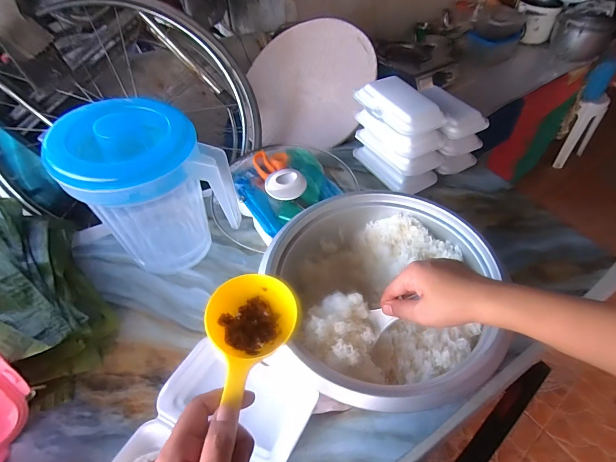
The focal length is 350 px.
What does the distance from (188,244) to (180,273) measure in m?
0.057

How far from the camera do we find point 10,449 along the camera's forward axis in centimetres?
45.2

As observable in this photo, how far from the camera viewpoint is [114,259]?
0.629 metres

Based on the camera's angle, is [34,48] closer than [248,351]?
No

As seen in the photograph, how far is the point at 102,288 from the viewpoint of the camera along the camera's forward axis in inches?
23.00

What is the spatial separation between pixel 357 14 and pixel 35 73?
3.869ft

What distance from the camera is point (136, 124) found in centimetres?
47.9

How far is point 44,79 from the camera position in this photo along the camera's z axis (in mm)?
749

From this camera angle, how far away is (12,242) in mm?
587

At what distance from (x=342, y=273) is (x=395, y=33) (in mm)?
1451

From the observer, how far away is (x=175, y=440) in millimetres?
255

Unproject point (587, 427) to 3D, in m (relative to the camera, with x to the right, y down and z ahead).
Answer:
(1.008, 0.707, 1.148)

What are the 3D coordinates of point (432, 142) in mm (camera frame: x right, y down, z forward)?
(243, -172, 650)

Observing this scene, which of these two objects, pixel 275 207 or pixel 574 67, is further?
pixel 574 67

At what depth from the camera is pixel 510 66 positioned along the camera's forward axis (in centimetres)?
156.4

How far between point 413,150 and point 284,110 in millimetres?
422

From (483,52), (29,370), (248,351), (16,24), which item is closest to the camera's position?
(248,351)

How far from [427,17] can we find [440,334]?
5.635 feet

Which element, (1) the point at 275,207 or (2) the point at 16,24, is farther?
(2) the point at 16,24

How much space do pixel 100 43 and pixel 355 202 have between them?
695 millimetres

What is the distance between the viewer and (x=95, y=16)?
0.856 metres

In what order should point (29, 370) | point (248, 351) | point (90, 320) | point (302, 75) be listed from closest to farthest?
point (248, 351) → point (29, 370) → point (90, 320) → point (302, 75)

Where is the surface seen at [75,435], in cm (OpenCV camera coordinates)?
(-27.0, 24.2, 44.5)
